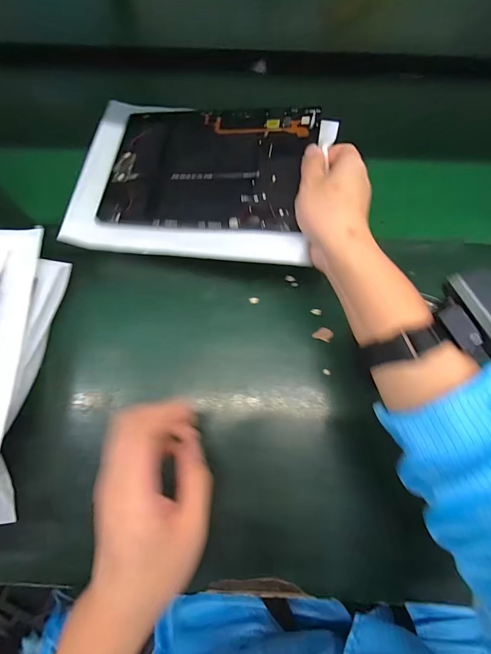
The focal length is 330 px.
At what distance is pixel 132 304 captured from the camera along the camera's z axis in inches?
15.44

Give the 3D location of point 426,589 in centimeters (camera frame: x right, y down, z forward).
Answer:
(17.7, 25.7, 32.2)

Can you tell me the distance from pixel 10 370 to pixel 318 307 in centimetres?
32.8

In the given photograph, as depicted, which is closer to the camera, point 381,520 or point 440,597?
point 440,597

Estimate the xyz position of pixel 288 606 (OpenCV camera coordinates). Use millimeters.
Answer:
(49, 319, 377)

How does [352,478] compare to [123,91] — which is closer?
[352,478]

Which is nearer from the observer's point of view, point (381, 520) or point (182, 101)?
point (381, 520)

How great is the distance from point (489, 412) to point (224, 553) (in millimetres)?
338

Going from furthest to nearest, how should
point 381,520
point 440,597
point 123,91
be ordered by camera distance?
point 123,91, point 381,520, point 440,597

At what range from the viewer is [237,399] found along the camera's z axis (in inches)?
14.49

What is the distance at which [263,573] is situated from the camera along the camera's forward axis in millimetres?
388

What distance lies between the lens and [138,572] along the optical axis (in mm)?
214

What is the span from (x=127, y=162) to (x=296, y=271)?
0.239 m

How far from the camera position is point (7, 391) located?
310 mm

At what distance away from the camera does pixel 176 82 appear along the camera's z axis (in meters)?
0.683

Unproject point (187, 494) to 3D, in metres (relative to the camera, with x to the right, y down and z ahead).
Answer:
(-0.043, 0.124, 0.245)

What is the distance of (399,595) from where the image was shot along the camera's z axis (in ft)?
1.087

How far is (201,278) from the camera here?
39.7cm

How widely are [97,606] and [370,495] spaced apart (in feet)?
0.935

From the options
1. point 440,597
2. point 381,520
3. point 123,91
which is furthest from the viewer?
point 123,91

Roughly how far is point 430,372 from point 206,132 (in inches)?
13.80

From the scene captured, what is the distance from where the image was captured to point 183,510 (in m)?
0.236

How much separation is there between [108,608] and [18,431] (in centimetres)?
20.9
